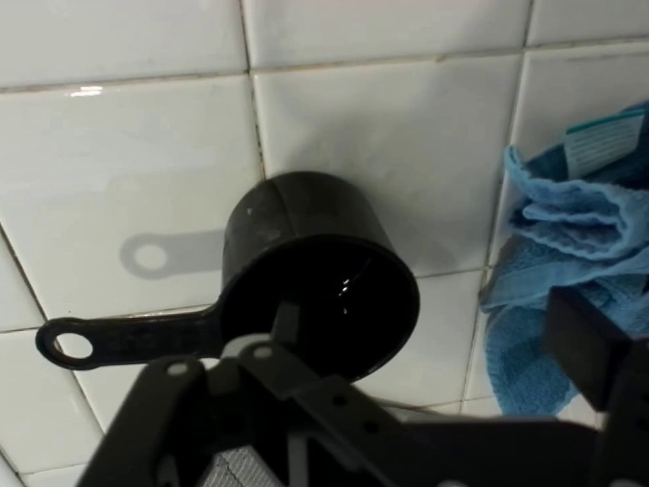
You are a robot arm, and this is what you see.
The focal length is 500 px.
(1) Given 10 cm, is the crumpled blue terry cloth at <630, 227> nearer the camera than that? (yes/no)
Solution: no
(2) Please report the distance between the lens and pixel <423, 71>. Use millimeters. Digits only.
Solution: 198
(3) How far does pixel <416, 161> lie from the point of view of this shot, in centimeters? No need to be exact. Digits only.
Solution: 22
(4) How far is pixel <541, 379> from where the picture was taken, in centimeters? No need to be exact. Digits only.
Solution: 27
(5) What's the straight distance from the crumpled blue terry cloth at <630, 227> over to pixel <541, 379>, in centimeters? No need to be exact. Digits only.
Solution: 12
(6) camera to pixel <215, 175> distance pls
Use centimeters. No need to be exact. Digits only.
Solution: 21
